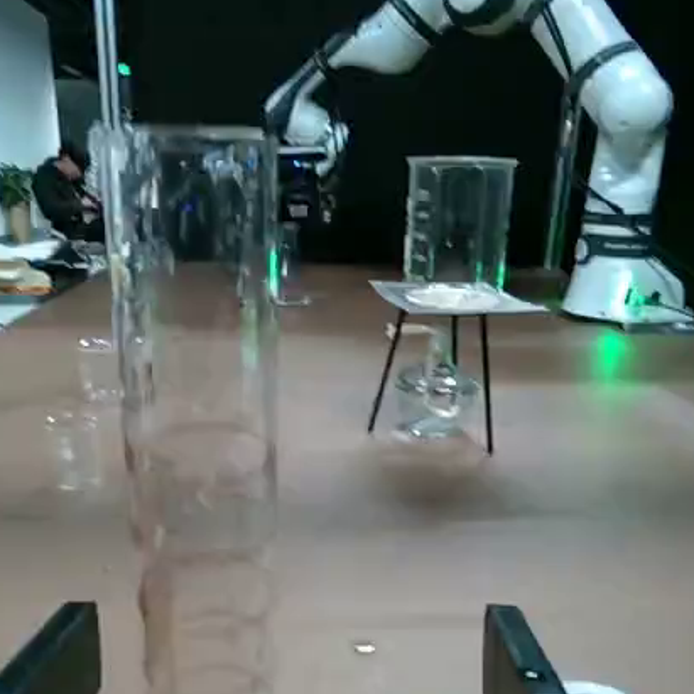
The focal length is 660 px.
Starting at the middle of the photo, does the path to the graduated cylinder seen at (203, 473) head towards or away from the right border? Answer: Away from
Would lifting the graduated cylinder seen at (203, 473) straight up in the picture leave it on the left side of the image? Answer: Yes
